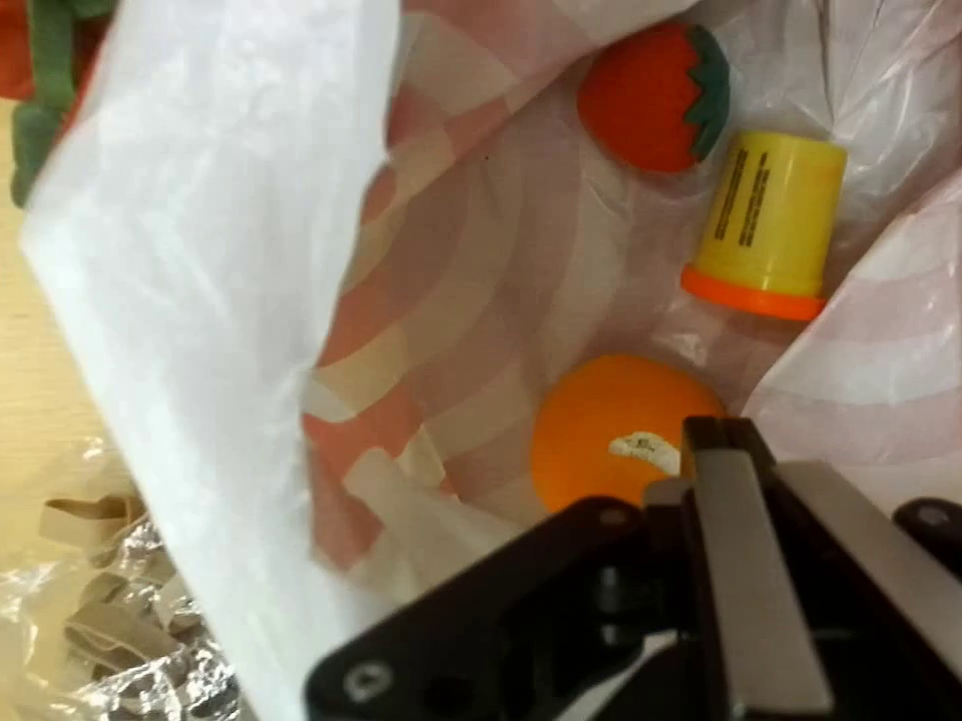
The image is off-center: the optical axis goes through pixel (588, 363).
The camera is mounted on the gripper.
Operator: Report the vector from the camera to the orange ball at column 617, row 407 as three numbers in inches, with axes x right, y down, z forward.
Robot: (0.4, 0.6, 10.5)
